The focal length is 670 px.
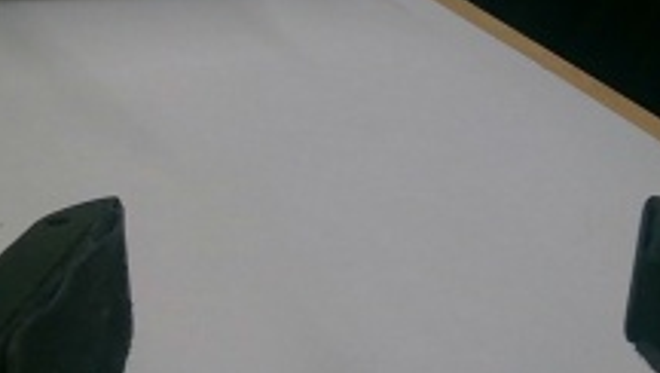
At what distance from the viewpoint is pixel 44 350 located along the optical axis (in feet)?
0.224

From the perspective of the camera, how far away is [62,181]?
24.3 cm

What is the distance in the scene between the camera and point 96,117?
0.916ft

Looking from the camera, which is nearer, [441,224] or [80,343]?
[80,343]

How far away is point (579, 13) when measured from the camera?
1.696 m

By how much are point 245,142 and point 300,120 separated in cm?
3.9

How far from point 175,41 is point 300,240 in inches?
5.96

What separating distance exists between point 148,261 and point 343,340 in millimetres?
72

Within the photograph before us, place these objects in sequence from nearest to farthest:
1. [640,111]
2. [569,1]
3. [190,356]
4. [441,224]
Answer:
[190,356], [441,224], [640,111], [569,1]

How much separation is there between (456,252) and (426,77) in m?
0.159

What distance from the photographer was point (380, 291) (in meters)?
0.249

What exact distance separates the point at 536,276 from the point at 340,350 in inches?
4.21

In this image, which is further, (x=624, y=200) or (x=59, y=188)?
(x=624, y=200)

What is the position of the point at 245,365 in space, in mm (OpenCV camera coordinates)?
(-26, 55, 204)

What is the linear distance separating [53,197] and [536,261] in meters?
0.201

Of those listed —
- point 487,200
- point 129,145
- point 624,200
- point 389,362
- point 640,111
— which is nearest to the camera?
point 389,362

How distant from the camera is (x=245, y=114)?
12.43 inches

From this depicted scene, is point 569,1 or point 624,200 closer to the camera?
point 624,200

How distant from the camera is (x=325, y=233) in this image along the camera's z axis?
0.265 meters

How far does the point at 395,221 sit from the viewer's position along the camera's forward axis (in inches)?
11.23

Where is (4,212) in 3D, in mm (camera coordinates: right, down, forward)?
(-110, 9, 223)

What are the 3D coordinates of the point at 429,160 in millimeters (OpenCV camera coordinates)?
(49, -13, 333)

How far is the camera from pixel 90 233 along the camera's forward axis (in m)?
0.084
